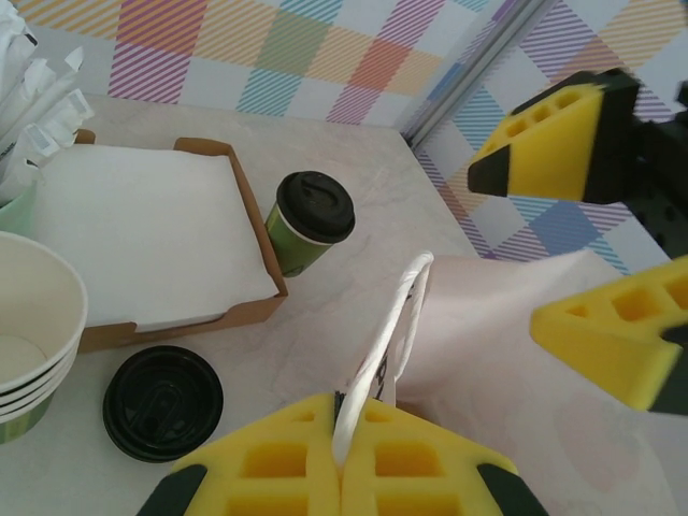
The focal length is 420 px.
After mirroring the image left-to-right, would the cup sit to the right or left of the black lid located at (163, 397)?
=> left
If I stand where the camera is, which way do I move my hand to go from the black lid to the cup, right or left?
=> right
In pixel coordinates where y counts downward from the top row, which of the cup or the black lid has the smaller y value?
=> the cup
